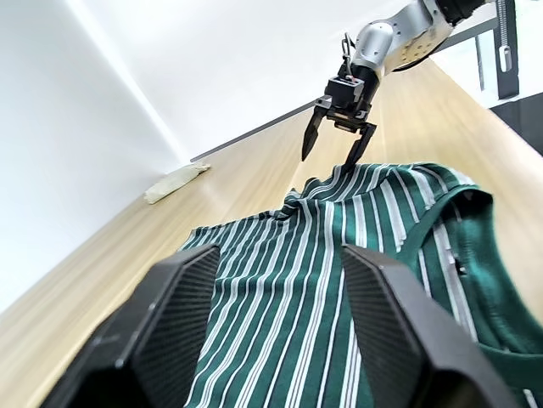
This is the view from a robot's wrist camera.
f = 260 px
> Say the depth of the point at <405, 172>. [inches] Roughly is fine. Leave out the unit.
11
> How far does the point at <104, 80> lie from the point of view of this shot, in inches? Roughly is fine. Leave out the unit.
35
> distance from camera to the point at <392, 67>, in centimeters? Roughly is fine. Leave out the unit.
37
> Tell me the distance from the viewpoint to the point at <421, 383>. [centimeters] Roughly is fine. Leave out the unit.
5
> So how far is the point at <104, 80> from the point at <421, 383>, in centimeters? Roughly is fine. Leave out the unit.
116
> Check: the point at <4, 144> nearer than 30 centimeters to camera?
no
